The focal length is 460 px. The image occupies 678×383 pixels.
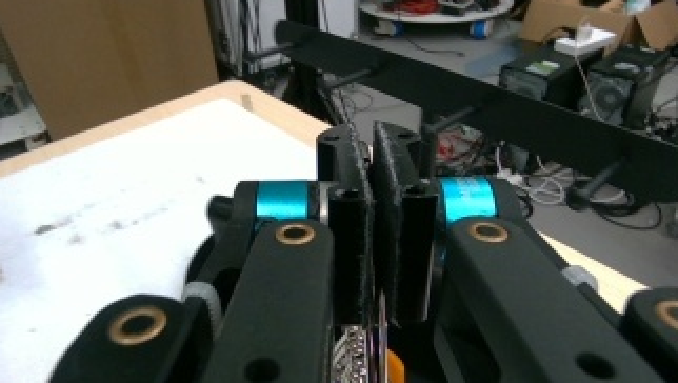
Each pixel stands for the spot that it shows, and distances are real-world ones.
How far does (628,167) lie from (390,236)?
0.144m

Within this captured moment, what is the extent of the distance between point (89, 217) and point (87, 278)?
0.296 ft

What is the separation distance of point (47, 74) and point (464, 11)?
2.204 m

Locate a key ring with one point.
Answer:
[367, 379]

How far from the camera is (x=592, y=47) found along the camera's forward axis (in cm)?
153.6

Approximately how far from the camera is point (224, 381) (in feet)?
0.160

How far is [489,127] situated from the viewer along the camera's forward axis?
0.223 m

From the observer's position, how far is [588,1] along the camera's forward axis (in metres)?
2.343

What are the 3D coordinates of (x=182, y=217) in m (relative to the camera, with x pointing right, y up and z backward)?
(-0.156, -0.026, -0.450)

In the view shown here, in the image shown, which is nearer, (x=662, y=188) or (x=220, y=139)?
(x=662, y=188)

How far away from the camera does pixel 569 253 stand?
416 mm

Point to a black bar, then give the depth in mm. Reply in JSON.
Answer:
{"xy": [516, 114], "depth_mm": 213}

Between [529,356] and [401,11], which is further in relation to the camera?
[401,11]

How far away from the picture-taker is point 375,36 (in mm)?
2837

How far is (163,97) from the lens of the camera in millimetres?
1914

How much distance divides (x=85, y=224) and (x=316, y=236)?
1.472ft

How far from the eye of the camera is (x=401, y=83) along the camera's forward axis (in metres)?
0.252

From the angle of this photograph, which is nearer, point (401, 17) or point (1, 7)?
point (1, 7)

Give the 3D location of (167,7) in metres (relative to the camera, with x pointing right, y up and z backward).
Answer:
(-0.673, 0.723, -1.767)
